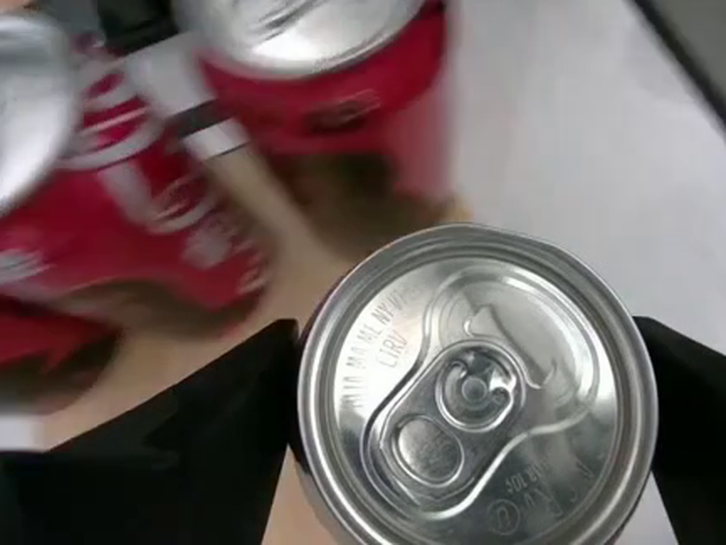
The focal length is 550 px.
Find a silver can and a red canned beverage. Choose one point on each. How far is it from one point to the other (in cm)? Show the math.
Silver can: pixel (478, 409), depth ≈ 8.5 cm
Red canned beverage: pixel (313, 15), depth ≈ 12.6 cm
Gap across the image ≈ 8.5 cm
Depth gap = 12.6 - 8.5 = 4.1 cm
Total distance = √(gap across the image² + depth gap²) = √(8.5² + 4.1²) = 9.4 cm
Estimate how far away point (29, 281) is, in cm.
12.4
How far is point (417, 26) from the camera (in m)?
0.123
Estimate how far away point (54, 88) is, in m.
0.117
